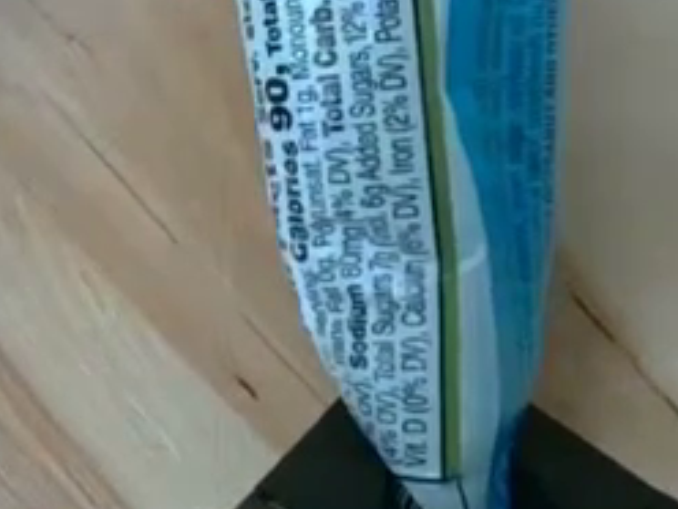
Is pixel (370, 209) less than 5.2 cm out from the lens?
No.
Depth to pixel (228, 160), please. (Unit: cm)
10.3 cm.
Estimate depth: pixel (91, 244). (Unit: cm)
10.5 cm.
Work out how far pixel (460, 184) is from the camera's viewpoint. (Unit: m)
0.070 m.
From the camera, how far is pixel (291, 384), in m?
0.109 m.
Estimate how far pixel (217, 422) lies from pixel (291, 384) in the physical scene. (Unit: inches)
0.4 in.
